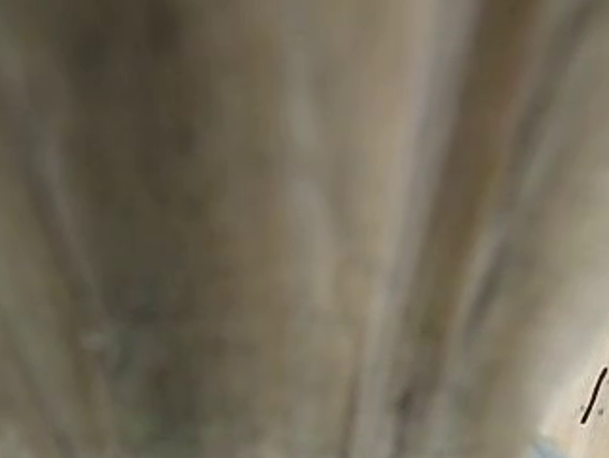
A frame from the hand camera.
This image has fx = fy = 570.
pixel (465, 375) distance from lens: 7.1cm
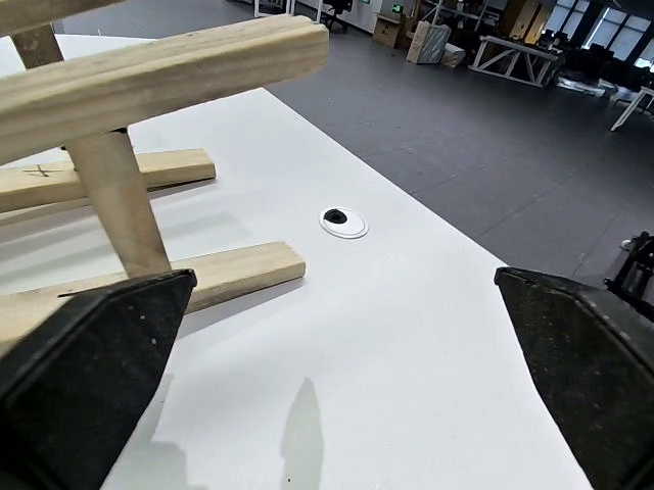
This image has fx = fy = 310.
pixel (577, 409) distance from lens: 6.6cm
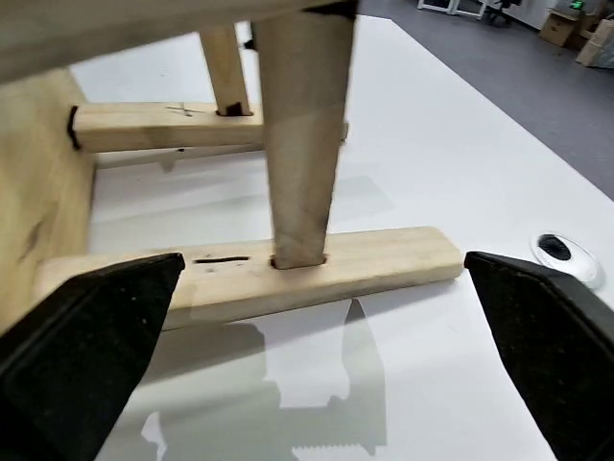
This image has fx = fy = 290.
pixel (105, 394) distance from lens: 6.6cm
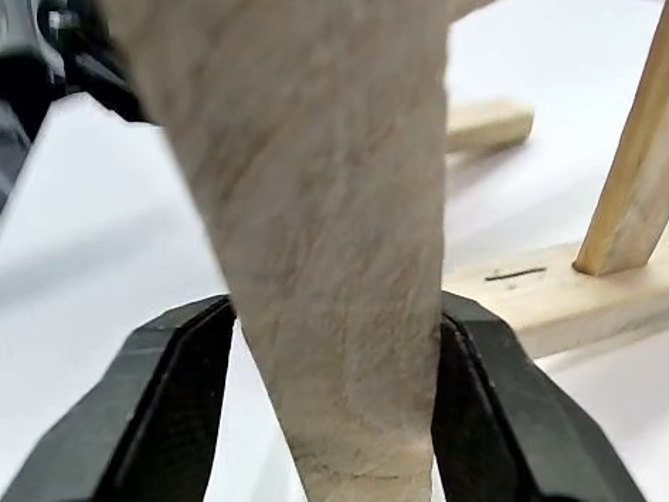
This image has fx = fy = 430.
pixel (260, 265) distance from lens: 6.8cm
